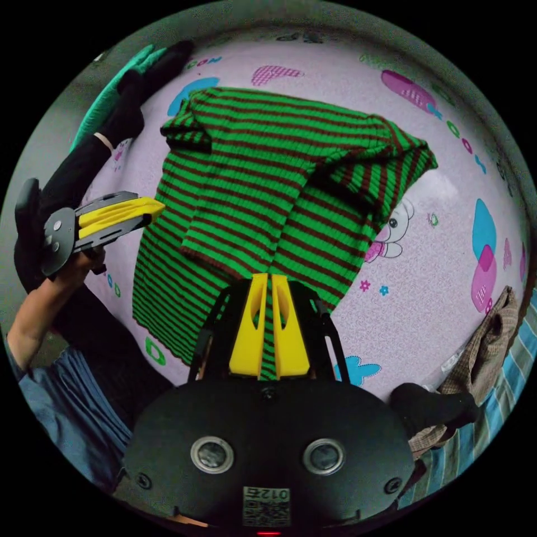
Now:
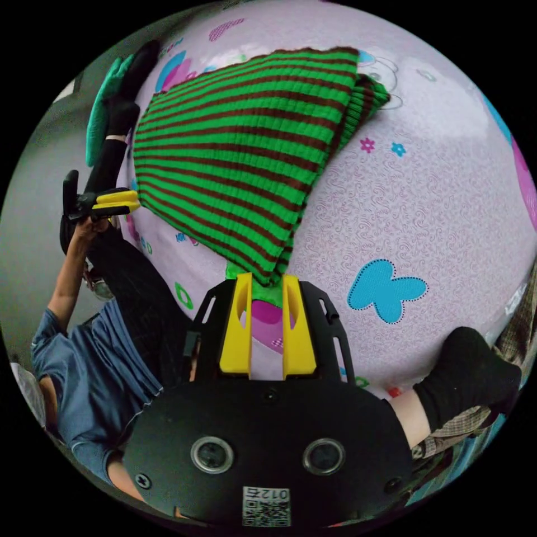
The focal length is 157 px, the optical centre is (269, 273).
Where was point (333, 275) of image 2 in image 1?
hidden
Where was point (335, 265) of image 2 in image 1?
hidden
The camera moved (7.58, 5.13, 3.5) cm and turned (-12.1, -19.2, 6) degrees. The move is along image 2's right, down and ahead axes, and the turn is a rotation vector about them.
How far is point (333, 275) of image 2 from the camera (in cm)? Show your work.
In image 1: hidden, so can't triangulate
Estimated depth ≈ 14.1 cm
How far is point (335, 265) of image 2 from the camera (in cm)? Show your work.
In image 1: hidden, so can't triangulate
Estimated depth ≈ 13.6 cm
